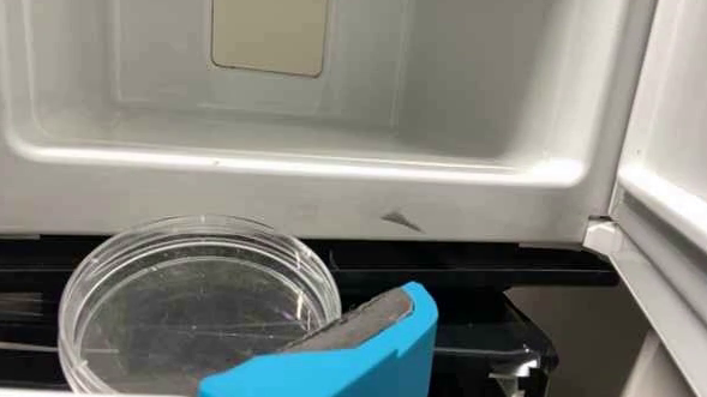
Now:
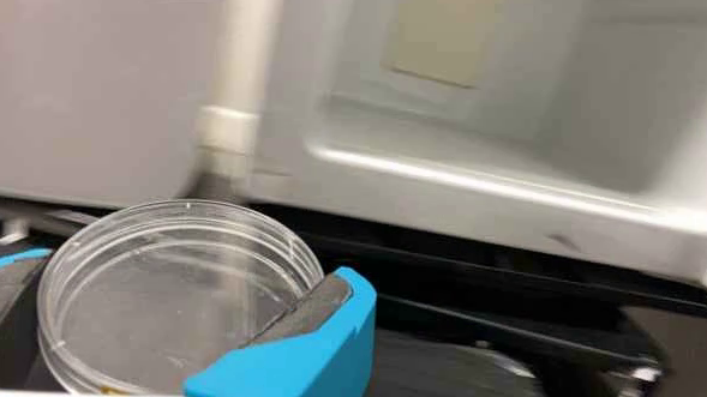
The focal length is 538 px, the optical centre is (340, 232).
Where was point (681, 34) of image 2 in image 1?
out of view
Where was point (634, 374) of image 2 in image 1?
[515, 372]
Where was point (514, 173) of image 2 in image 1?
[343, 152]
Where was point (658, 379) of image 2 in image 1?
[539, 373]
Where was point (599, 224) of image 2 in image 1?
[440, 194]
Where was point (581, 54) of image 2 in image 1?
[426, 22]
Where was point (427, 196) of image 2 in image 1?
[204, 190]
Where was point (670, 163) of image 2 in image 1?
[523, 114]
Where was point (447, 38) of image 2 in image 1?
[277, 24]
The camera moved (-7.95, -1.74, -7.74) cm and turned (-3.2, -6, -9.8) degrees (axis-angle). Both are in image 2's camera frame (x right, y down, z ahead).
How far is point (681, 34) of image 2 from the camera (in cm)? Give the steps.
In image 1: out of view, so can't triangulate
Depth by eye ~ 41.0 cm
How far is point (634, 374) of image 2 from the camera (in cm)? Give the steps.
In image 1: (515, 372)
Lens distortion: small
Corrected for the turn = (515, 372) rotated by (3.2, 6, 9.8) degrees = (551, 378)
Parallax in x = 551 - 634 = -83 px
Pixels from centre = 551 - 340 = 211 px
Depth = (focal length * move right - pixels from centre * move ahead) / parallax = (538 * (-7.95) - 211 * (-7.74)) / (-83) = (-4277.1 - (-1633.14)) / (-83) = -2643.96 / (-83) = 31.9 cm
